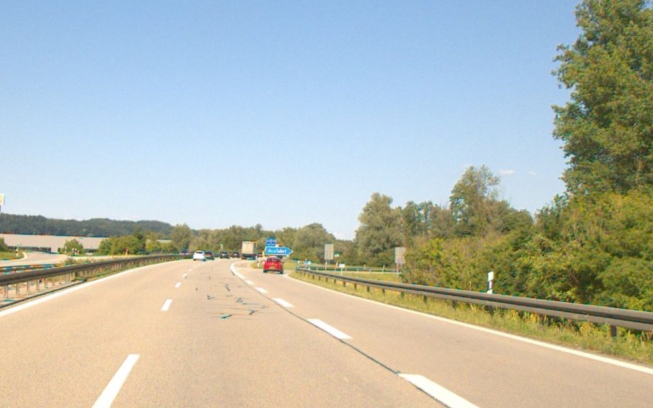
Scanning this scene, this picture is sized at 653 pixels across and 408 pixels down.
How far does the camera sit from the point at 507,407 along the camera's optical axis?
11.0 metres

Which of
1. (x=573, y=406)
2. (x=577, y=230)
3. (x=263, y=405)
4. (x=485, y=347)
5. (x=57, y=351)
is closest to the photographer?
(x=263, y=405)

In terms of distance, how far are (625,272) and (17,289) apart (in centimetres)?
2196

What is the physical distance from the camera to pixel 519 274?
4970 cm

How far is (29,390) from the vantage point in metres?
11.2

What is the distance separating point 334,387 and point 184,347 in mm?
5203

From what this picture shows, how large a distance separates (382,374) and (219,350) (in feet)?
11.7

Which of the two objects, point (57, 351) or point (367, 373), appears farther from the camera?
point (57, 351)

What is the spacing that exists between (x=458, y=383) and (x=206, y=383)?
122 inches

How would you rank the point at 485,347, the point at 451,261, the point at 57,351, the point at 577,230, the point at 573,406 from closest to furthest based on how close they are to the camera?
1. the point at 573,406
2. the point at 57,351
3. the point at 485,347
4. the point at 577,230
5. the point at 451,261

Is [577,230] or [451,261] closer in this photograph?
[577,230]

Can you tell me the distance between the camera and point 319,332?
68.9ft

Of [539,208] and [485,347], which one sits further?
[539,208]

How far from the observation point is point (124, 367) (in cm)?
1365

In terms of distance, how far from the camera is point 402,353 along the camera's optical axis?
16959 mm

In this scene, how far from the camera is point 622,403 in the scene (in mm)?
11711

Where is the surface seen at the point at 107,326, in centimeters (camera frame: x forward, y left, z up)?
(2064, 437, -232)

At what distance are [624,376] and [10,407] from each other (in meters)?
8.48

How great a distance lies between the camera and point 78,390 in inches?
443

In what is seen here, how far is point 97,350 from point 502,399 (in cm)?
684

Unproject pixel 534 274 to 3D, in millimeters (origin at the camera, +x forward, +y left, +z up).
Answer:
(49087, -9424, -3102)

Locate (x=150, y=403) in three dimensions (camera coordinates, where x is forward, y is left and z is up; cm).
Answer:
(1051, 178, -193)

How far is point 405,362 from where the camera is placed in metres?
15.5
